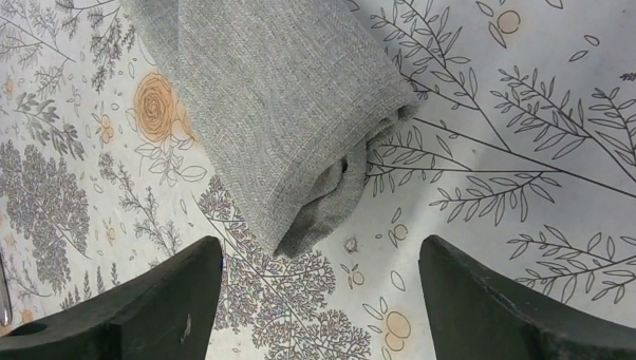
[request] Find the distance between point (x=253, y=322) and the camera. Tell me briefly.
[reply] Approximately 0.227 m.
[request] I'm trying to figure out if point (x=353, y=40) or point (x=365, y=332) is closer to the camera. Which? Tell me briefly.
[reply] Point (x=353, y=40), I think.
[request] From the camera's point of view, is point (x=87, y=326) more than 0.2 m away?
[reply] no
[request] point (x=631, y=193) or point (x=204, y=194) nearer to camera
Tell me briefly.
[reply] The nearer one is point (x=631, y=193).
